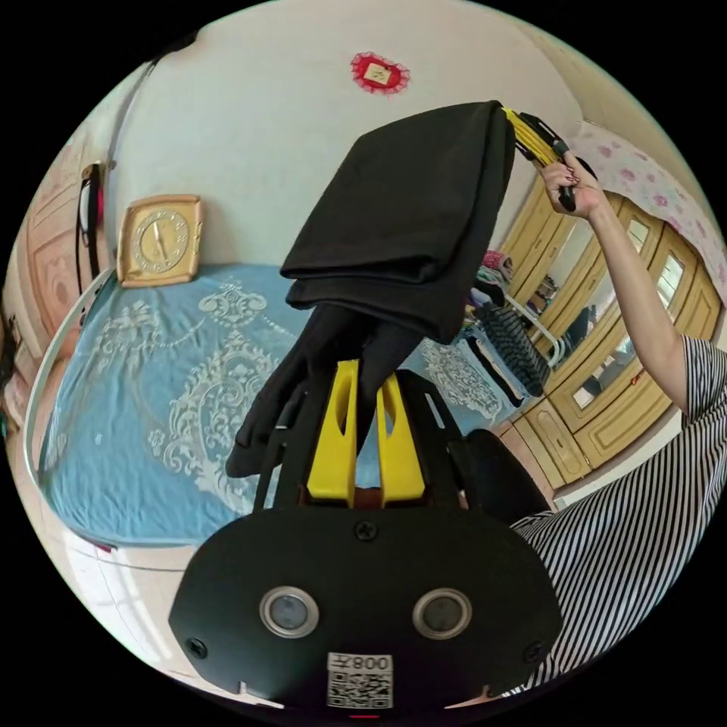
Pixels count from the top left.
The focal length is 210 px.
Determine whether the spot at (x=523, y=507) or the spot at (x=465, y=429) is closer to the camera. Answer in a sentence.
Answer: Of the spot at (x=523, y=507) and the spot at (x=465, y=429), the one in front from the camera's view is the spot at (x=523, y=507).
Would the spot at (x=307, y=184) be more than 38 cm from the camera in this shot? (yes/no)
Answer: yes
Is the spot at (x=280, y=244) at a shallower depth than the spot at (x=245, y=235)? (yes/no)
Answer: no
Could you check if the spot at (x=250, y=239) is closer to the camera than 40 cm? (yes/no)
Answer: no
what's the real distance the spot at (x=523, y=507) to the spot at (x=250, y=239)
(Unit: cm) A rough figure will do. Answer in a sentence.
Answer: Measured point to point, the spot at (x=523, y=507) and the spot at (x=250, y=239) are 138 cm apart.
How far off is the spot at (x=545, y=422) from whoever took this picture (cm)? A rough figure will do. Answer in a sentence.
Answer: Relative to the camera, the spot at (x=545, y=422) sits at a depth of 142 cm.
